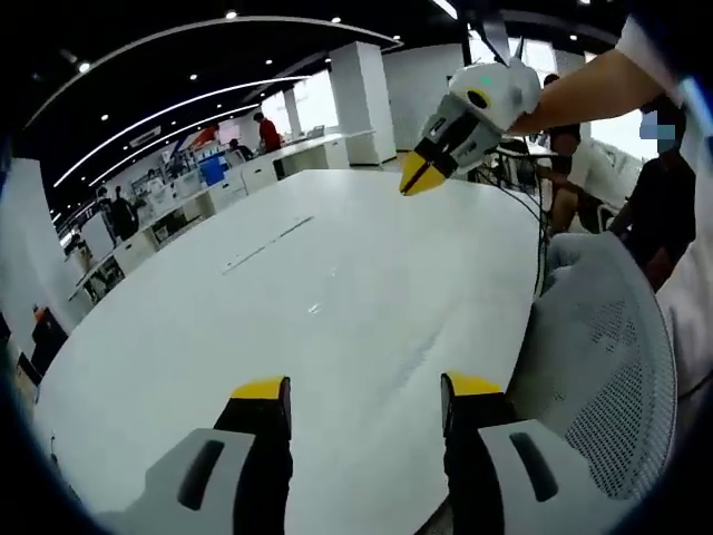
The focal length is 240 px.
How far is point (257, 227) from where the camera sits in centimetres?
67.9

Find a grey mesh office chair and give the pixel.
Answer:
(613, 368)

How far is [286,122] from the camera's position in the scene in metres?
5.44

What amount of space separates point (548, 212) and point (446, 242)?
225.5 centimetres

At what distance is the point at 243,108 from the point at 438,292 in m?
7.63

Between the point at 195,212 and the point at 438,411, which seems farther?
the point at 195,212

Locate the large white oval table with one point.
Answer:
(167, 368)

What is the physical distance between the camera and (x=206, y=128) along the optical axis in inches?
184.72

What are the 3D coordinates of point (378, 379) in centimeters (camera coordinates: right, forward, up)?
(1.8, 25.2, -13.0)

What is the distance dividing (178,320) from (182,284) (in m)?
0.16

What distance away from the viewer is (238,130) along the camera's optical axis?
17.314 ft

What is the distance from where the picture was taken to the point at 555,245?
72.6 centimetres

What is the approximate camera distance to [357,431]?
8.00 inches

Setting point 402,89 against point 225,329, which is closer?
point 225,329

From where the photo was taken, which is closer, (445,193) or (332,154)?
(445,193)

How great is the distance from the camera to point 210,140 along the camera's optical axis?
483.8 centimetres

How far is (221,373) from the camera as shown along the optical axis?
277 millimetres

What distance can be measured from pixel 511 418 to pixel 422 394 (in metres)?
0.19

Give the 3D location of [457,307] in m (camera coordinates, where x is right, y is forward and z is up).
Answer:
(0.137, 0.318, -0.056)
